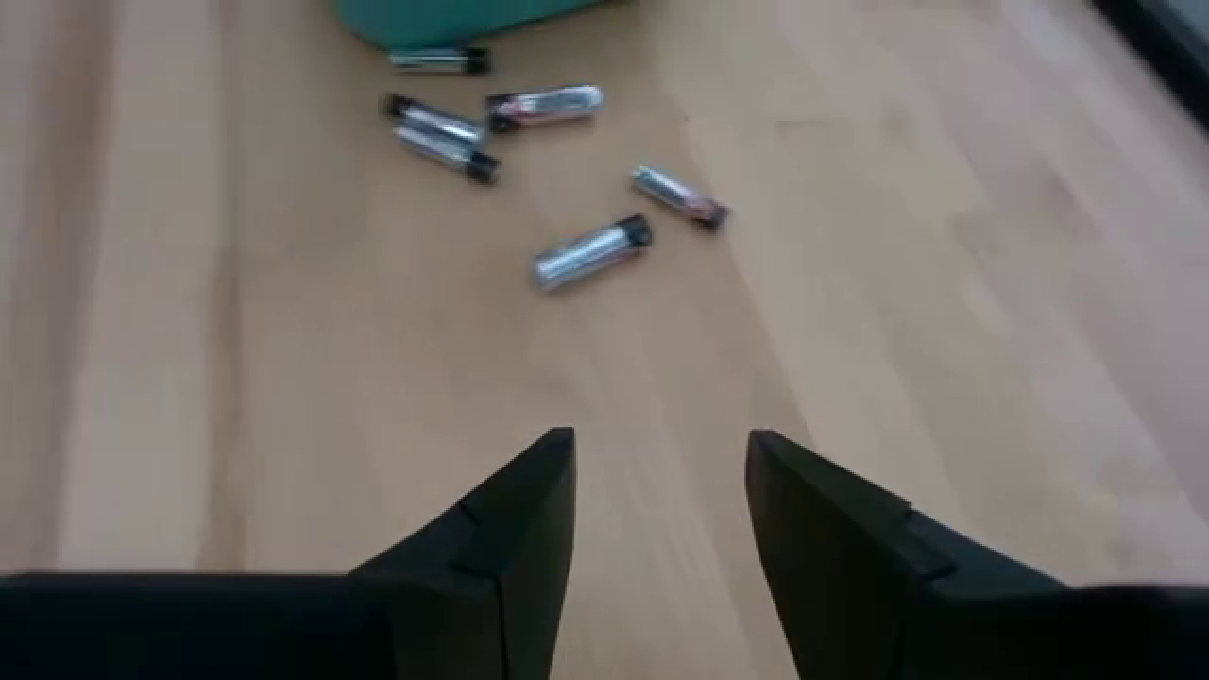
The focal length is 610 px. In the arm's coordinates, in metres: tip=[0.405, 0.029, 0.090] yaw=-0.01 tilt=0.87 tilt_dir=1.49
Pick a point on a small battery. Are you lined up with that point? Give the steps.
Small battery: pixel (656, 182)
Where the gripper would land if lowered vertically: (615, 550)
Gap right in the picture ≈ 0.016 m
Gap up in the picture ≈ 0.145 m
Picture right, in the arm's axes = (cos(yaw), sin(yaw)) = (cos(-0.01), sin(-0.01)) = (1.000, -0.010)
Picture up, in the arm's axes = (-sin(yaw), cos(yaw)) = (0.010, 1.000)
Move = gap right · picture right + gap up · picture up = 0.016 · (1.000, -0.010) + 0.145 · (0.010, 1.000) = (0.017, 0.145) m
Target = tip + move = (0.405, 0.029) + (0.017, 0.145) = (0.422, 0.174) m
Distance to move = √(0.017² + 0.145²) = 0.146 m
Lined up (within 0.02 m)? 0.146 ≥ 0.02, so no
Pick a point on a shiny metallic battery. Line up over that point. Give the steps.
Shiny metallic battery: pixel (412, 114)
Where the gripper would land if lowered vertically: (615, 550)
Gap right in the picture ≈ -0.087 m
Gap up in the picture ≈ 0.169 m
Picture right, in the arm's axes = (cos(yaw), sin(yaw)) = (cos(-0.01), sin(-0.01)) = (1.000, -0.010)
Picture up, in the arm's axes = (-sin(yaw), cos(yaw)) = (0.010, 1.000)
Move = gap right · picture right + gap up · picture up = -0.087 · (1.000, -0.010) + 0.169 · (0.010, 1.000) = (-0.085, 0.170) m
Target = tip + move = (0.405, 0.029) + (-0.085, 0.170) = (0.320, 0.199) m
Distance to move = √((-0.085)² + 0.170²) = 0.190 m
Lined up already (within 0.02 m)? 0.190 ≥ 0.02, so no
